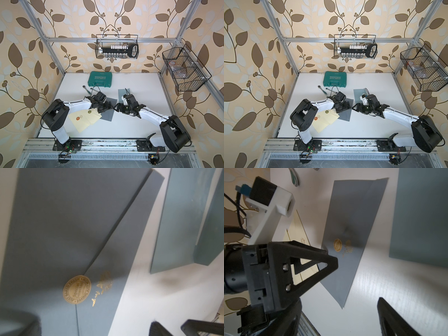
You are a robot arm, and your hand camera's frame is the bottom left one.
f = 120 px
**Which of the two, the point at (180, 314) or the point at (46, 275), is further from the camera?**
point at (180, 314)

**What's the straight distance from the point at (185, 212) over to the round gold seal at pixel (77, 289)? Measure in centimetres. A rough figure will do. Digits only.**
15

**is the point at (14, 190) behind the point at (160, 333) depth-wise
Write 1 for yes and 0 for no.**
0

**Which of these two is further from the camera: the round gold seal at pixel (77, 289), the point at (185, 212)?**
point at (185, 212)

